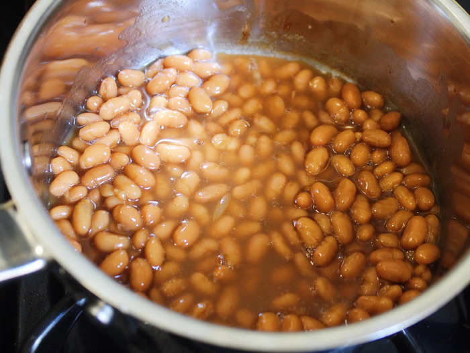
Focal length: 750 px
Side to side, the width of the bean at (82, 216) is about 0.8 centimetres.
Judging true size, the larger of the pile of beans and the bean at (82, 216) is the pile of beans.
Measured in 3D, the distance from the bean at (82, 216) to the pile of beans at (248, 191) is 6.8 centimetres.
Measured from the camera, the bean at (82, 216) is 29.5 centimetres away.
